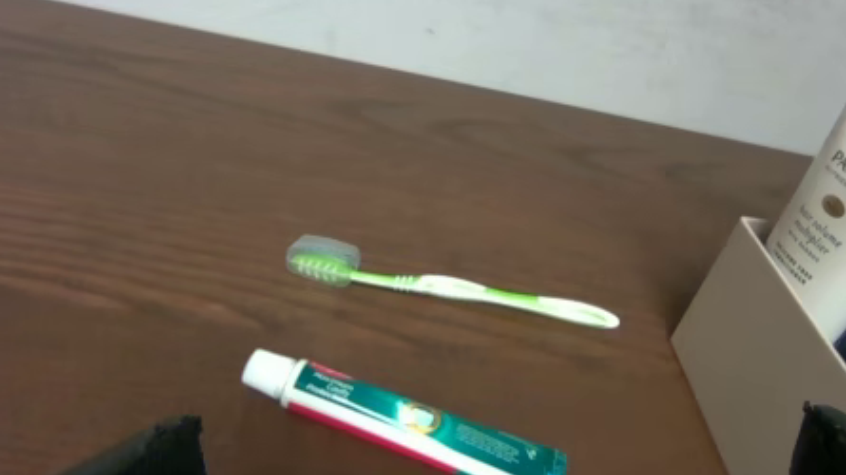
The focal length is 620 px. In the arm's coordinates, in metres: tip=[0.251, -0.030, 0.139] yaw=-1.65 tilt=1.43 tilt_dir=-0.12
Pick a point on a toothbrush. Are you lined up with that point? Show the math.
Toothbrush: at (324, 259)
Spot straight below the gripper: below the picture
Offset right in the picture: about -0.052 m
Offset up in the picture: about 0.204 m
Picture right, in the arm's axes = (cos(yaw), sin(yaw)) = (cos(-1.65), sin(-1.65)) = (-0.079, -0.997)
Picture up, in the arm's axes = (-sin(yaw), cos(yaw)) = (0.997, -0.079)
Move = offset right * picture right + offset up * picture up = -0.052 * (-0.079, -0.997) + 0.204 * (0.997, -0.079) = (0.207, 0.036) m
New position = tip + move = (0.251, -0.030) + (0.207, 0.036) = (0.458, 0.006) m
Distance to move = sqrt(0.207^2 + 0.036^2) = 0.210 m
Lined up (within 0.02 m)? 0.210 >= 0.02, so no
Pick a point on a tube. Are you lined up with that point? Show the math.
Tube: at (476, 453)
Spot straight below the gripper: below the picture
Offset right in the picture: about 0.033 m
Offset up in the picture: about 0.100 m
Picture right, in the arm's axes = (cos(yaw), sin(yaw)) = (cos(-1.65), sin(-1.65)) = (-0.079, -0.997)
Picture up, in the arm's axes = (-sin(yaw), cos(yaw)) = (0.997, -0.079)
Move = offset right * picture right + offset up * picture up = 0.033 * (-0.079, -0.997) + 0.100 * (0.997, -0.079) = (0.097, -0.041) m
New position = tip + move = (0.251, -0.030) + (0.097, -0.041) = (0.348, -0.071) m
Distance to move = sqrt(0.097^2 + (-0.041)^2) = 0.105 m
Lined up (within 0.02 m)? 0.105 >= 0.02, so no
